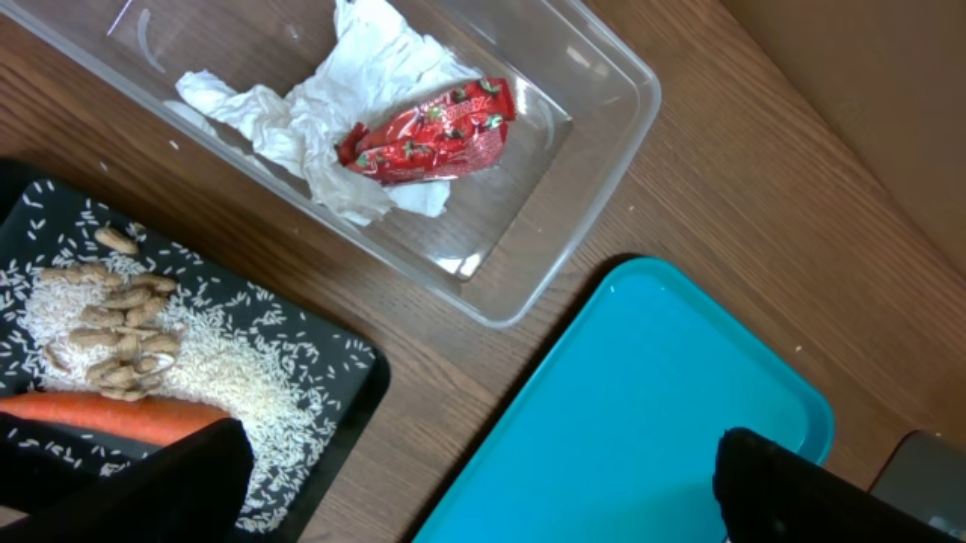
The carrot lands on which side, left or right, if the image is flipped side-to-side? Right.
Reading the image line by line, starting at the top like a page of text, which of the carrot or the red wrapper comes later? The carrot.
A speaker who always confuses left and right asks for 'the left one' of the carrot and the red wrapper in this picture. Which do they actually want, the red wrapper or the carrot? The red wrapper.
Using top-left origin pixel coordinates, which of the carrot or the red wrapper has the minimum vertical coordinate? The red wrapper.
